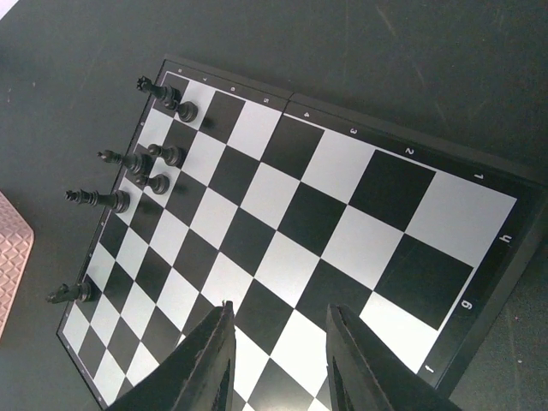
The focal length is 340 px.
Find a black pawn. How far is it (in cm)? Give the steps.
Pixel: (158, 183)
Endpoints: (141, 184), (169, 184)
Size in the image = 169 - 141 = 28 px
Real size ≈ 1.9 cm
Distance from the camera = focal length × real size / size in the image = 340 × 1.9 / 28 = 23.1 cm
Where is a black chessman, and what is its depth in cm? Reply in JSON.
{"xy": [116, 200], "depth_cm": 26.7}
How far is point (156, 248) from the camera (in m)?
0.249
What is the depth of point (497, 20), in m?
0.161
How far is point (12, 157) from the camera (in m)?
0.470
